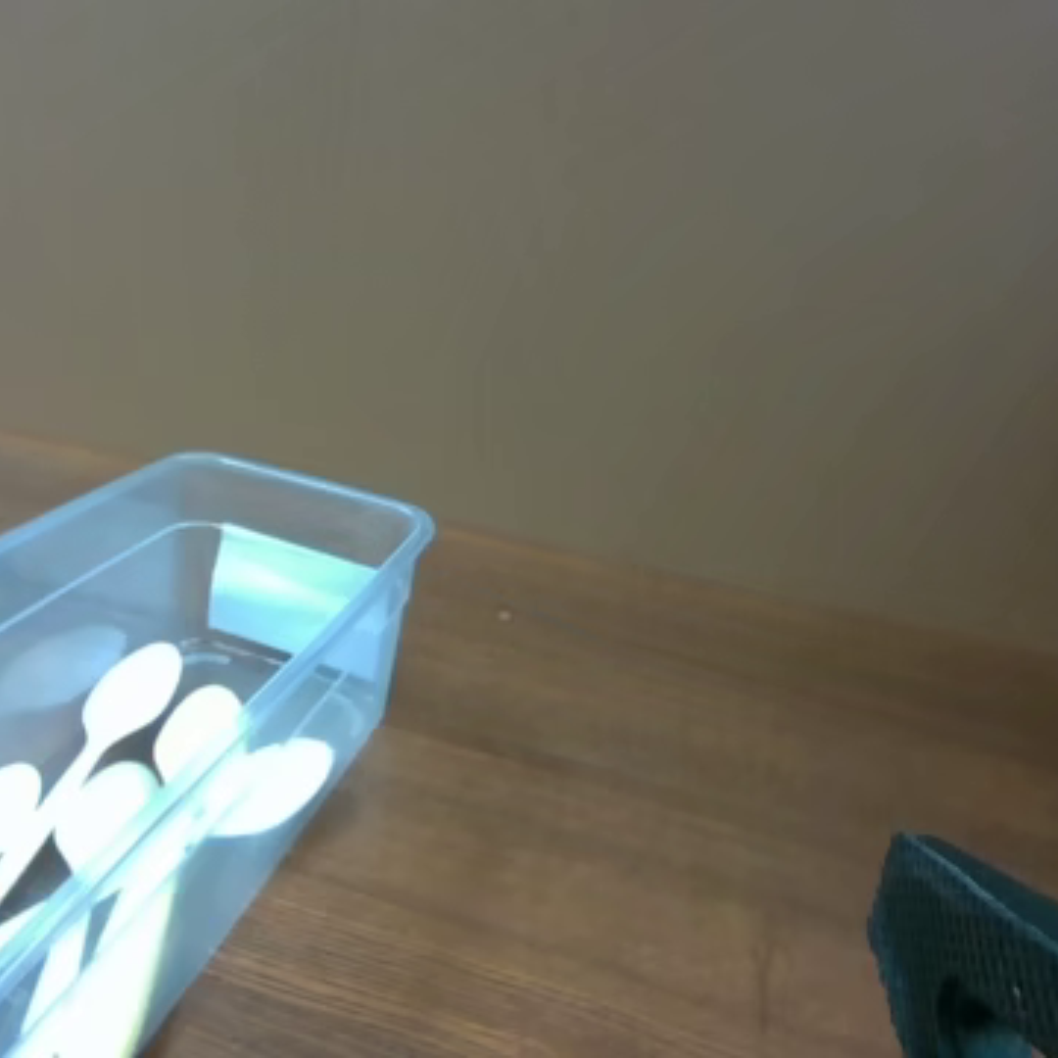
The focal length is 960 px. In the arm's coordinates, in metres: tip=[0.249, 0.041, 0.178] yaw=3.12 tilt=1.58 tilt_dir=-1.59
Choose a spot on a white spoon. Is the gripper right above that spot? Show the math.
White spoon: pixel (130, 700)
Spot straight below the gripper: below the picture
Error right in the picture ≈ -0.100 m
Error up in the picture ≈ 0.265 m
Picture right, in the arm's axes = (cos(yaw), sin(yaw)) = (cos(3.12), sin(3.12)) = (-1.000, 0.022)
Picture up, in the arm's axes = (-sin(yaw), cos(yaw)) = (-0.022, -1.000)
Move = error right × picture right + error up × picture up = -0.100 × (-1.000, 0.022) + 0.265 × (-0.022, -1.000) = (0.094, -0.267) m
Goal = tip + move = (0.249, 0.041) + (0.094, -0.267) = (0.343, -0.226) m
Length of the move = √(0.094² + (-0.267)²) = 0.283 m
Lined up (within 0.02 m)? 0.283 ≥ 0.02, so no
